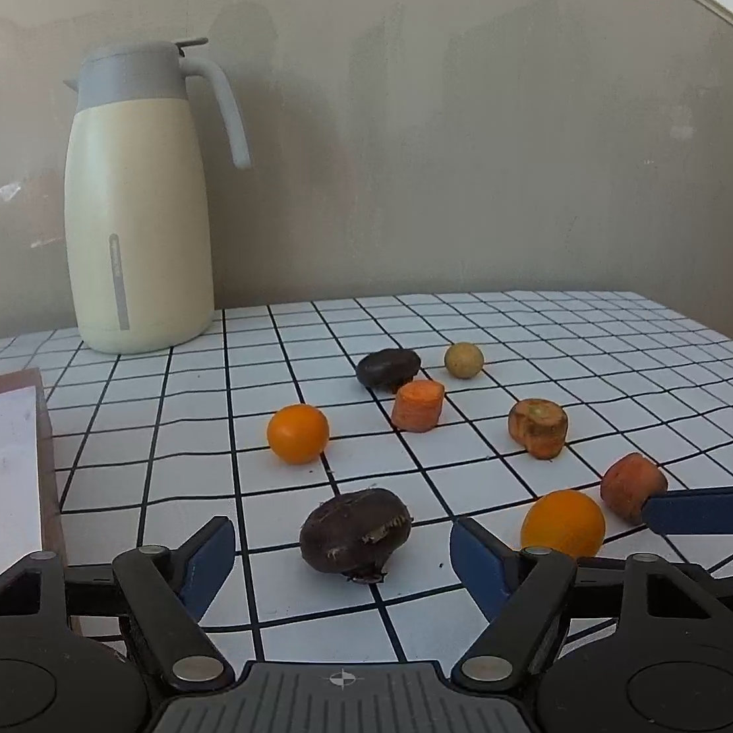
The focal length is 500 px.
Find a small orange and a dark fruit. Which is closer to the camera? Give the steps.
Small orange: pixel (297, 432), depth ≈ 24.7 cm
Dark fruit: pixel (349, 536), depth ≈ 17.1 cm
Depths: 17.1 < 24.7
Closer: dark fruit
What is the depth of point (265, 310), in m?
0.499
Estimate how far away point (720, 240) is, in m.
0.651
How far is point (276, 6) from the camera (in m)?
0.394
